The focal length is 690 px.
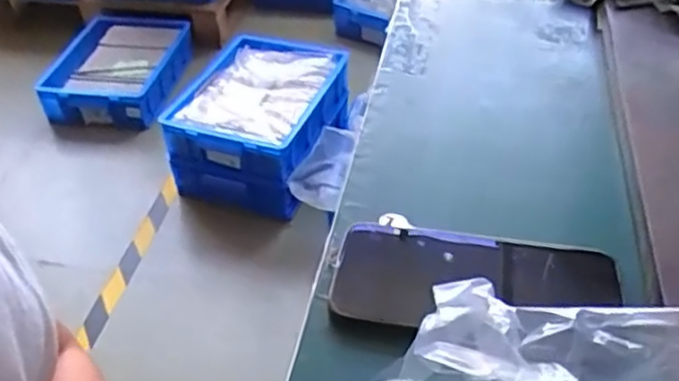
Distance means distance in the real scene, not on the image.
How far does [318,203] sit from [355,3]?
3.227 ft

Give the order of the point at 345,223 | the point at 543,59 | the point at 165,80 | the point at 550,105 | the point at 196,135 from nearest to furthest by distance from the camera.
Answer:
the point at 345,223 < the point at 550,105 < the point at 543,59 < the point at 196,135 < the point at 165,80

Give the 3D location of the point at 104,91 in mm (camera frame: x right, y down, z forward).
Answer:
(-646, -271, 1859)

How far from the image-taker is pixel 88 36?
2083mm

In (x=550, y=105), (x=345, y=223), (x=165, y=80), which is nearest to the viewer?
(x=345, y=223)

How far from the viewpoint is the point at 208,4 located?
215.1cm

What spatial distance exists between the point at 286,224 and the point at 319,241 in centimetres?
10.0

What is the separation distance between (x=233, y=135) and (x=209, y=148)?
2.65 inches

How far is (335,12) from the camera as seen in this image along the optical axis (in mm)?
2219

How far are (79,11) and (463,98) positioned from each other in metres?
2.001

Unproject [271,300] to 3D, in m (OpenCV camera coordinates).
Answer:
(-0.145, 0.235, 1.457)

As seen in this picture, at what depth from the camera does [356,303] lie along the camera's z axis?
39.4 cm

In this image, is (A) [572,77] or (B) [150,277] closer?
(A) [572,77]

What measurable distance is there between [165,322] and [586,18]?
1.096 metres

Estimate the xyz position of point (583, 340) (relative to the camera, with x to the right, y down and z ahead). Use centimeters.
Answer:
(8.4, 5.1, 23.8)

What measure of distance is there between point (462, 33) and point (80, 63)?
1613 millimetres

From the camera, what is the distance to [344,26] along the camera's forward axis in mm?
2218

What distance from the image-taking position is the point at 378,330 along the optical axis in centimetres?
37.8

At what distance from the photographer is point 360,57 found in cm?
201.6

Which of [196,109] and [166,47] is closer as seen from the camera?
[196,109]

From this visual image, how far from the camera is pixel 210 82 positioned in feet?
5.363

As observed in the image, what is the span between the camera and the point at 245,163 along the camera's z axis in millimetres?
1480

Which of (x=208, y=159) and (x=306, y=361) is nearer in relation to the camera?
(x=306, y=361)
